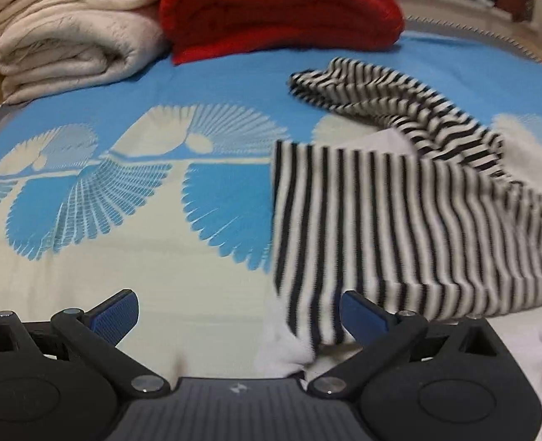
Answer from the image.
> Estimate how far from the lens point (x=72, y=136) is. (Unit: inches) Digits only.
18.2
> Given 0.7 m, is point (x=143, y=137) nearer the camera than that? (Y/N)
Y
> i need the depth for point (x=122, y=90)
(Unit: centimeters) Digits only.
58.3
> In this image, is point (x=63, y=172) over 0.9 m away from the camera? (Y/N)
N
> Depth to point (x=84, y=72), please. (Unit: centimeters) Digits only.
60.7
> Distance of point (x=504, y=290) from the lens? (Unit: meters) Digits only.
0.194
